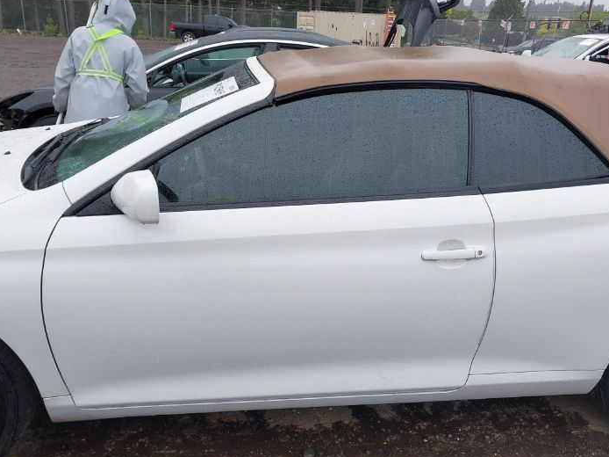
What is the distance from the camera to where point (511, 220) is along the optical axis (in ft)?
6.76

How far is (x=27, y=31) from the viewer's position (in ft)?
113

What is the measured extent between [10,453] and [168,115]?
156 centimetres

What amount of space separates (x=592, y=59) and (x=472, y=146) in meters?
8.87

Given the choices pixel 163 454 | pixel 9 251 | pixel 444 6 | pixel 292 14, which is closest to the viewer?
pixel 9 251

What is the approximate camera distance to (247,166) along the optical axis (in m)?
2.07

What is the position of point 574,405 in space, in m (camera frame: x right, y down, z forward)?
(1.32, 0.86, 2.71)

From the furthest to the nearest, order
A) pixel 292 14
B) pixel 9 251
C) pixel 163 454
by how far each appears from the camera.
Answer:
pixel 292 14 > pixel 163 454 > pixel 9 251

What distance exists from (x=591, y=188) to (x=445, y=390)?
99 cm

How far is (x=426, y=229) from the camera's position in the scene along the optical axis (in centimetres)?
202

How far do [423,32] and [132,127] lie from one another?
178cm

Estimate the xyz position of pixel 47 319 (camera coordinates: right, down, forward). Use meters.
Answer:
(-0.91, 0.32, 1.99)

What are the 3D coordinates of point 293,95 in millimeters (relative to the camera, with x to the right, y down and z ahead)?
(-42, -509, 2096)

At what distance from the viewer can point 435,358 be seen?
2189mm

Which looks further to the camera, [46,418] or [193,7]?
[193,7]

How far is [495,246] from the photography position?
206 centimetres

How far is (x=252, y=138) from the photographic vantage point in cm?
208

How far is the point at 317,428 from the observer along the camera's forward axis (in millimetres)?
2523

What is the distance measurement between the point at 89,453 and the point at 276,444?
78cm

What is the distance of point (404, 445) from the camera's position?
2424 millimetres

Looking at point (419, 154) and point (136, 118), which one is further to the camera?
point (136, 118)

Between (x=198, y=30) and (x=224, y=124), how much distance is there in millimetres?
25610
